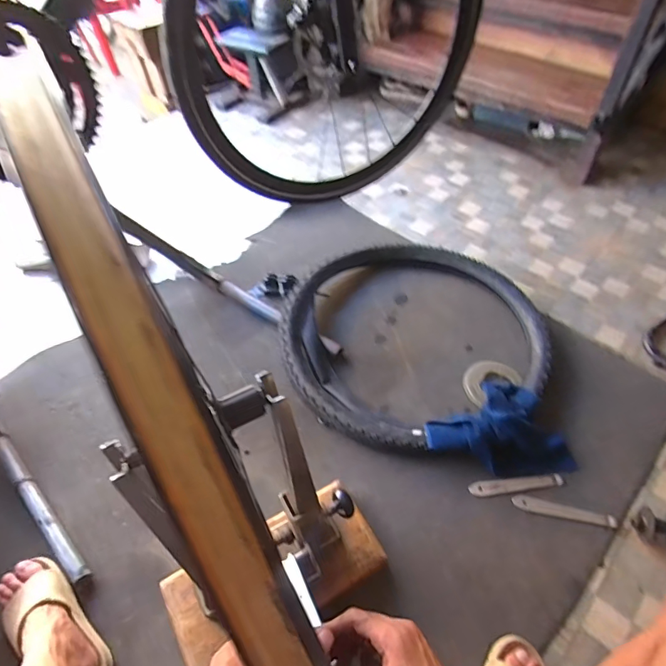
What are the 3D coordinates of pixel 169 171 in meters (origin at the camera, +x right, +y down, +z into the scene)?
(-0.697, -0.673, 1.988)

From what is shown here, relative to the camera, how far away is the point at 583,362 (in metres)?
1.108

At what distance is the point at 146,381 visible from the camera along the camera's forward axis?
0.482 feet

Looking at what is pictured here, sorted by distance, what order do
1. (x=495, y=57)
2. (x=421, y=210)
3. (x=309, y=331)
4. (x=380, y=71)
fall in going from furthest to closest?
(x=380, y=71) → (x=495, y=57) → (x=421, y=210) → (x=309, y=331)

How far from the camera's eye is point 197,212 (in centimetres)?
167.6

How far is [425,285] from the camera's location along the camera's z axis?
133.6 centimetres

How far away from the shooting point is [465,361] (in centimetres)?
112.9

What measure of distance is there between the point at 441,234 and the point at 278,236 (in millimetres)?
547

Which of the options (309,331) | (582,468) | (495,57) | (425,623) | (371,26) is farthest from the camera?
(371,26)

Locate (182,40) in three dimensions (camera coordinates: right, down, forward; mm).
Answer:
(-263, -506, 840)

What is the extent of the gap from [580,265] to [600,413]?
597 millimetres

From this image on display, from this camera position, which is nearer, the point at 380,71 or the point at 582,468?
the point at 582,468

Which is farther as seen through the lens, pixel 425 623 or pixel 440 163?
pixel 440 163

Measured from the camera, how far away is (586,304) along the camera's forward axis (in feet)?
4.210

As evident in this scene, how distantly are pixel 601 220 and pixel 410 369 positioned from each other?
93.6 centimetres

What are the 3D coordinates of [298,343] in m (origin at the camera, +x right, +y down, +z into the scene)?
(-0.087, 0.031, 1.131)

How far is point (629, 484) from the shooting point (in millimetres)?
925

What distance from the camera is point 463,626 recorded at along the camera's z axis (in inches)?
29.24

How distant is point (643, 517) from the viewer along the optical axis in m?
0.821

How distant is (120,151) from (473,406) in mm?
1989

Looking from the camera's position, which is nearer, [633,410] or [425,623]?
[425,623]

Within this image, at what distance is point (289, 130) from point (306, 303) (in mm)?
1206

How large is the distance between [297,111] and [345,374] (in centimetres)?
147.1
